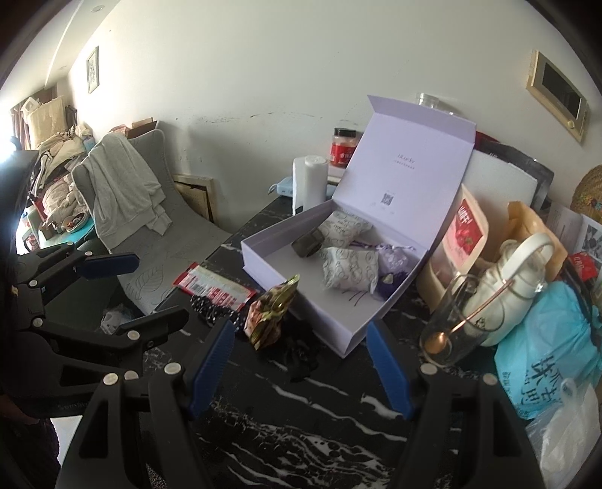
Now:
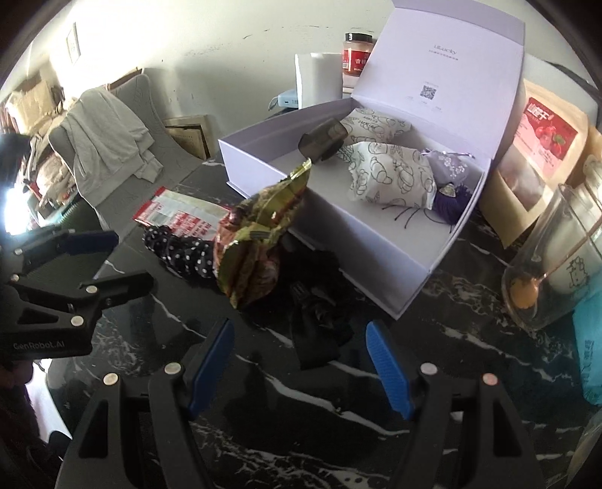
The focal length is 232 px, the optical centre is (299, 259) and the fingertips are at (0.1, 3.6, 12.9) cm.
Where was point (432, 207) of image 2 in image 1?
[373, 292]
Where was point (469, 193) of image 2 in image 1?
[406, 277]
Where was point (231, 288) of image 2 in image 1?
[258, 339]
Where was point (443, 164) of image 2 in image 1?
[387, 260]
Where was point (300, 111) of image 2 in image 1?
[293, 217]
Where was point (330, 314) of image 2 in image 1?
[306, 354]
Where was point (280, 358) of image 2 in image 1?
[280, 375]
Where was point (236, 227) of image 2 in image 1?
[261, 309]
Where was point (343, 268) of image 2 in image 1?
[314, 329]
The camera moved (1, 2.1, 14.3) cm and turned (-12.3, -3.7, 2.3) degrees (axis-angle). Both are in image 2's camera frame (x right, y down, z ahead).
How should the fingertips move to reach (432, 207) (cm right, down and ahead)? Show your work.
In image 1: (373, 292)
Lens distortion: too large to triangulate
Depth by eye: about 20.3 cm
Right of the camera: about 13.4 cm
Down from the camera: about -5.3 cm
From the fingertips = (right, down, depth) - fingertips = (13.4, -5.3, 20.3) - (0.1, 3.6, 12.9) = (13.3, -8.9, 7.4) cm
Between the fingers? no
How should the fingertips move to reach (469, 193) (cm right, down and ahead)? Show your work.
In image 1: (406, 277)
Lens distortion: too large to triangulate
Depth by eye: about 20.3 cm
Right of the camera: about 19.2 cm
Down from the camera: about -7.5 cm
From the fingertips = (right, down, depth) - fingertips = (19.2, -7.5, 20.3) - (0.1, 3.6, 12.9) = (19.1, -11.1, 7.4) cm
Between the fingers? no
